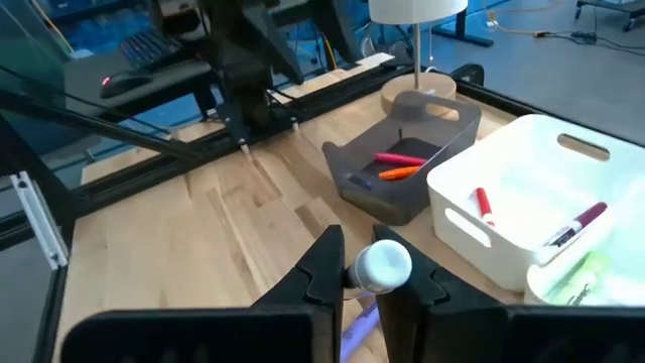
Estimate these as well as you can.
Prompt: How far the fingers are from the dark bin at pixel (404, 165)?
1: 34.0 in
2: 71.9 in
3: 16.0 in
Response: 3

